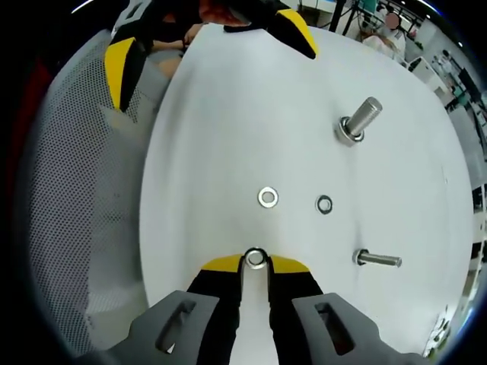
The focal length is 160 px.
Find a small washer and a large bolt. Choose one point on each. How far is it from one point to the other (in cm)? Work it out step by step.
Small washer: pixel (268, 204), depth ≈ 14.6 cm
Large bolt: pixel (348, 129), depth ≈ 14.6 cm
Offset across the image ≈ 12.2 cm
Depth offset = 14.6 - 14.6 = 0.0 cm
Straight-line distance = sqrt(offset across the image^2 + depth offset^2) = sqrt(12.2^2 + 0.0^2) = 12.2 cm
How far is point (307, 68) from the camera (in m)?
0.198
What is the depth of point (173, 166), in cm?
15.7
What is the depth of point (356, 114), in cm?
12.5
